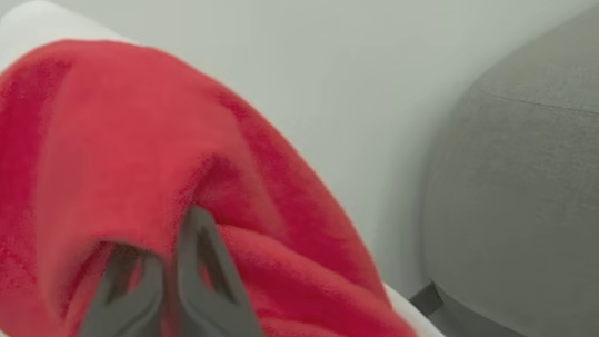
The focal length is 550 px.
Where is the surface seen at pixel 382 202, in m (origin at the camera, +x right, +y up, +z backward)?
(0.082, -0.035, -0.582)

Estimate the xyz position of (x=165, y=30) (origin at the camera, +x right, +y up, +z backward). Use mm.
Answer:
(-90, 94, -357)

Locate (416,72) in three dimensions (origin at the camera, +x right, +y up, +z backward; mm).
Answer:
(110, 92, -554)

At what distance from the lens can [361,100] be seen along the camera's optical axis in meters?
0.51

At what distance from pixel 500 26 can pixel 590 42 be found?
0.13 meters

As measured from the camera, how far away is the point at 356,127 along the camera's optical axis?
520mm

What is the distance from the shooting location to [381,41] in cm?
50.8

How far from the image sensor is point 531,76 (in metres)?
0.50

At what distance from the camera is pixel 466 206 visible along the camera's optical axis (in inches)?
20.98

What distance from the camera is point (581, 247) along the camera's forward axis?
0.46 metres

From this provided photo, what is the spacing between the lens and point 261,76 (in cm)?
42.6

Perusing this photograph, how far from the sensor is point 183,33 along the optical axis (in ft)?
1.21

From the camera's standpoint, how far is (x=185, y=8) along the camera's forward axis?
36.3 centimetres
